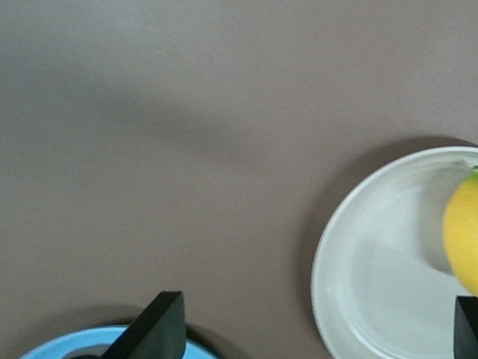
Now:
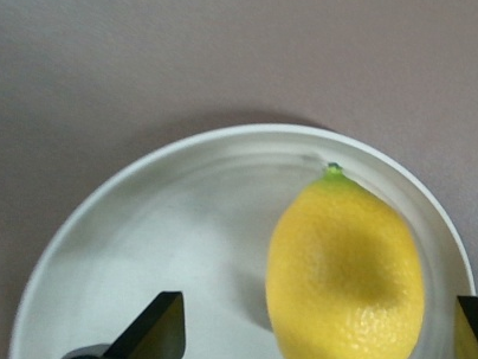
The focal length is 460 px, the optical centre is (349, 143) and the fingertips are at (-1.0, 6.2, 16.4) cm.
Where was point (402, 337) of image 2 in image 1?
out of view
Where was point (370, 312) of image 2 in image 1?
out of view
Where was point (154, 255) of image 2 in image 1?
[372, 231]
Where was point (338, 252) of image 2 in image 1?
out of view
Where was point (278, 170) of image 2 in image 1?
[439, 172]
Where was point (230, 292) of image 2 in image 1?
[418, 249]
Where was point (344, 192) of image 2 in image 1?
out of view
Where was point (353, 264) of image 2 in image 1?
out of view
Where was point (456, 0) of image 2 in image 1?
out of view
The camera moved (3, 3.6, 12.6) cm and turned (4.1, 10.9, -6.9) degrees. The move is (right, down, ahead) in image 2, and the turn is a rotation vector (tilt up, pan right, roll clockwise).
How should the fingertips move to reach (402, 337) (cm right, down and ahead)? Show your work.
In image 1: out of view, so can't triangulate
Estimated depth ≈ 16.8 cm
Right of the camera = (x − centre x) × depth / focal length = (402 − 349) × 16.8 / 460 = 1.9 cm
Down from the camera = (y − centre y) × depth / focal length = (337 − 143) × 16.8 / 460 = 7.1 cm
Offset = (right, down, depth) − fingertips = (1.9, 7.1, 16.8) − (-1.0, 6.2, 16.4) = (2.9, 0.9, 0.4) cm
Would the fingertips close on that exact spot? maybe
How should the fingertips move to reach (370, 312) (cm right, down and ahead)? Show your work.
In image 1: out of view, so can't triangulate
Estimated depth ≈ 16.2 cm
Right of the camera = (x − centre x) × depth / focal length = (370 − 349) × 16.2 / 460 = 0.7 cm
Down from the camera = (y − centre y) × depth / focal length = (312 − 143) × 16.2 / 460 = 6.0 cm
Offset = (right, down, depth) − fingertips = (0.7, 6.0, 16.2) − (-1.0, 6.2, 16.4) = (1.7, -0.2, -0.2) cm
Would the fingertips close on that exact spot? yes
